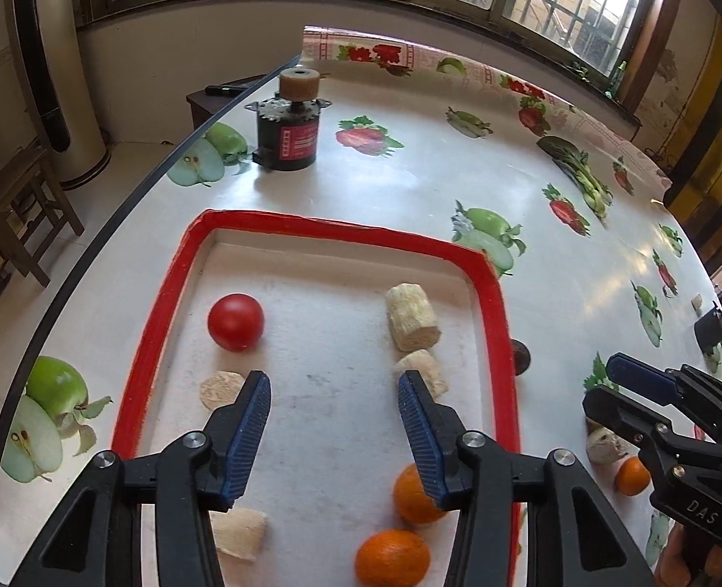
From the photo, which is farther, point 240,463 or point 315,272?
point 315,272

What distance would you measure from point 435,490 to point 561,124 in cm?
65.6

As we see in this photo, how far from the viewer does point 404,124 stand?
366 millimetres

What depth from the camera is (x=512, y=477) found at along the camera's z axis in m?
0.066

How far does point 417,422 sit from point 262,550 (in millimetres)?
114

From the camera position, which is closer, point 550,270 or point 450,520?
point 450,520

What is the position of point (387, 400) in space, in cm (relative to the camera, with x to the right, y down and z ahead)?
(1.6, 6.1, 17.6)

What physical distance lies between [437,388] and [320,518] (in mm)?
92

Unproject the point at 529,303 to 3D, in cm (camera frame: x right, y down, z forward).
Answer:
(14.2, 0.8, 24.2)

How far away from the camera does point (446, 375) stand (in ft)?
0.631

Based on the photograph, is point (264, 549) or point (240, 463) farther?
point (264, 549)

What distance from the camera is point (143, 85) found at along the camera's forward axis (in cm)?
109.0

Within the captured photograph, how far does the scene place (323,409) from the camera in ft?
0.546

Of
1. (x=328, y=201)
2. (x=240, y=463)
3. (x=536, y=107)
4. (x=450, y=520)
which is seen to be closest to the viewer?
(x=240, y=463)

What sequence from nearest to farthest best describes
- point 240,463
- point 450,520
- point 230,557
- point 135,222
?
point 240,463
point 230,557
point 450,520
point 135,222

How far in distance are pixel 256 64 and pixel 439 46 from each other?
0.756 meters

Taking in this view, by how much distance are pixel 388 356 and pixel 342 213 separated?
0.126 metres

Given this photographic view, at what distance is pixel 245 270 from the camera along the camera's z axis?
20.4 centimetres

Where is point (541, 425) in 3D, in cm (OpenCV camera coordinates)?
(12.9, 9.2, 18.5)

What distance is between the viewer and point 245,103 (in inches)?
11.43

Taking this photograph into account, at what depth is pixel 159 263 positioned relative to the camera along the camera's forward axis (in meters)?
0.189

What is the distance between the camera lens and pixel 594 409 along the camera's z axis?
0.119 m

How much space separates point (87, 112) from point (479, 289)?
6.375 ft
